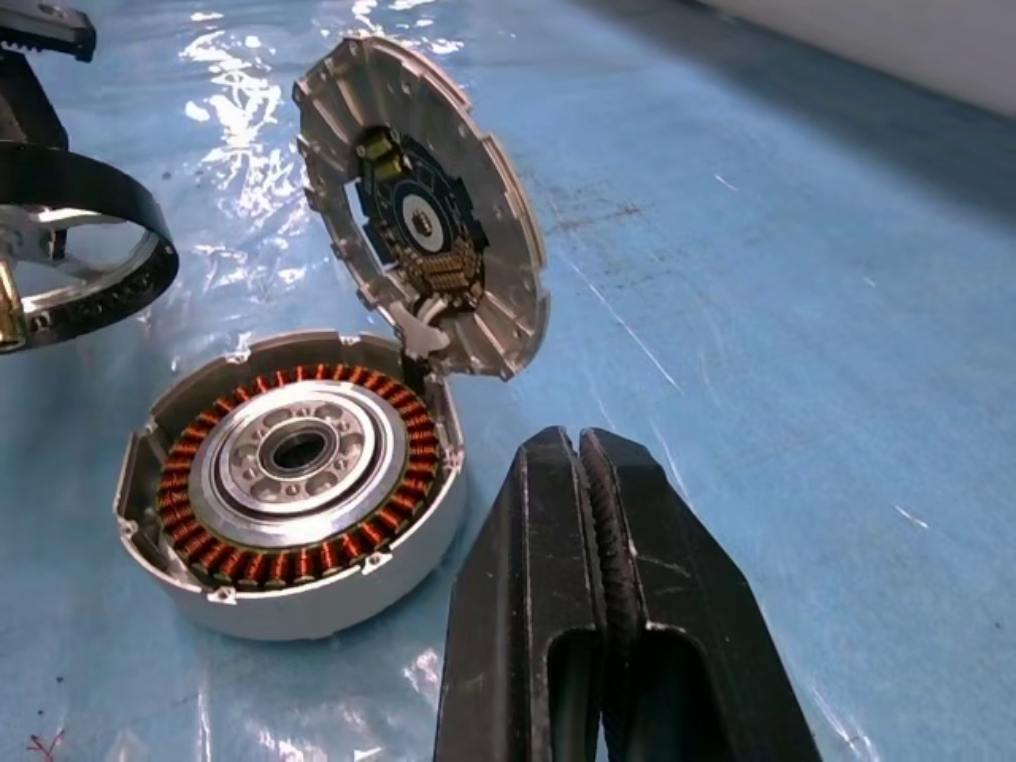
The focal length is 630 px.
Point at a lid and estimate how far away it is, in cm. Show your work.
Pixel: (418, 194)
Opposite edges: (331, 50), (518, 372)
Apparent size = √((518 − 331)² + (372 − 50)²) = 372 px
True size ≈ 8.9 cm
Depth = focal length × true size / apparent size = 630 × 8.9 / 372 = 15.1 cm
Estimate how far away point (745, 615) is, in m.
0.07
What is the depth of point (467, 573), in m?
0.07
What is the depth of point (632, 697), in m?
0.07
